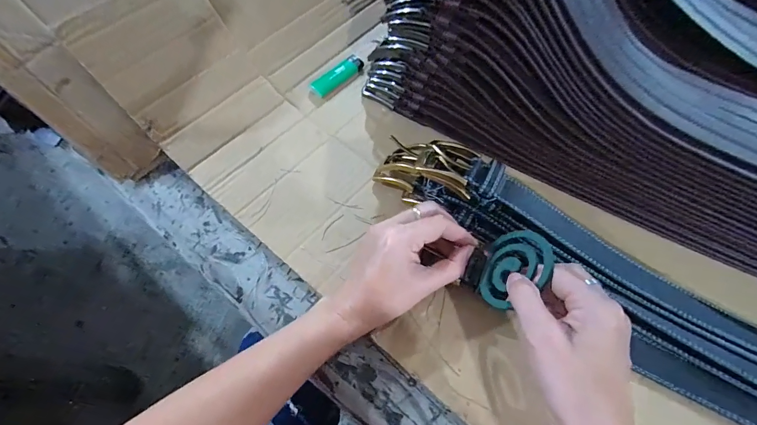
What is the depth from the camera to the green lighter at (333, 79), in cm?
46.9
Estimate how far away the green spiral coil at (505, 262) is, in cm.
29.2
